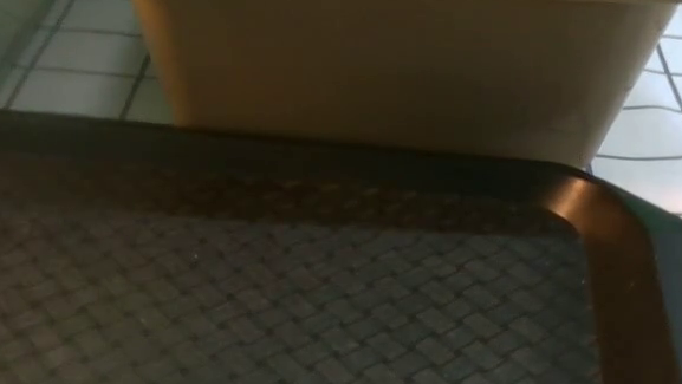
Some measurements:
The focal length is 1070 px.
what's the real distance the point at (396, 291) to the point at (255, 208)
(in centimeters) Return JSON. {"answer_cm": 6.9}
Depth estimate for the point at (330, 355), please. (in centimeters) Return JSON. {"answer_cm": 33.8}
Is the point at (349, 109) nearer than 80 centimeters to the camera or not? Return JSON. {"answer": true}
